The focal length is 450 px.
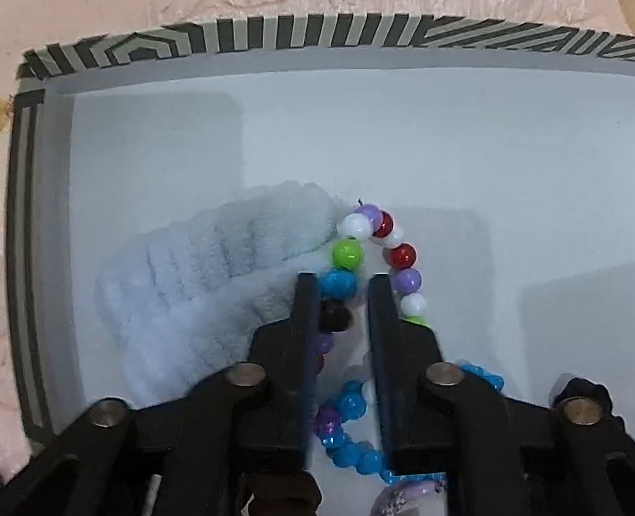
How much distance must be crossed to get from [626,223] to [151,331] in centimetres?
20.7

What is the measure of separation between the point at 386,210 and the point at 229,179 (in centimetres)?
5.8

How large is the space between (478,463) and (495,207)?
0.133m

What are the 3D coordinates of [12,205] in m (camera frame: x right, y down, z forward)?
(-0.095, -0.012, 0.117)

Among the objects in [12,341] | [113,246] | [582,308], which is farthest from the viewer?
[582,308]

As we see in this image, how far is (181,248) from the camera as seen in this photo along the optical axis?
0.396 ft

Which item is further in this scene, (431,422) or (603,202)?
(603,202)

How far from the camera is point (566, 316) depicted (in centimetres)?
17.2

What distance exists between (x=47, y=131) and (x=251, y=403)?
127 millimetres

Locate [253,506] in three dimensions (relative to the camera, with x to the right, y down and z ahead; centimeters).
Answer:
(-2.1, 8.1, 13.0)

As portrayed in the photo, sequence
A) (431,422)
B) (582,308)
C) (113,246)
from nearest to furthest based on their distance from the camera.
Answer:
(431,422), (113,246), (582,308)

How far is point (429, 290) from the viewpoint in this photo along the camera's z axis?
164mm

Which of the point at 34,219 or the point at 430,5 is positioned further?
the point at 430,5

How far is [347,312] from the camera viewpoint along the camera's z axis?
0.128 metres

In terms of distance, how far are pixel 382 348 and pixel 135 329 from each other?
0.066 metres

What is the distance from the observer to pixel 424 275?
6.48 inches

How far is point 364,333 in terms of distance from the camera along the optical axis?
5.99 inches

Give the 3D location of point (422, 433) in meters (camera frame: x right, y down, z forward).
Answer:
(0.017, 0.029, 0.069)

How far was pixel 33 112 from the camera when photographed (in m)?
0.128

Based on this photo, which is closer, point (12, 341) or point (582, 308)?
point (12, 341)

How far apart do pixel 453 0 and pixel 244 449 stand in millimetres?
189

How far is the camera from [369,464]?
14.9cm

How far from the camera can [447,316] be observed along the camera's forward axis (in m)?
0.164
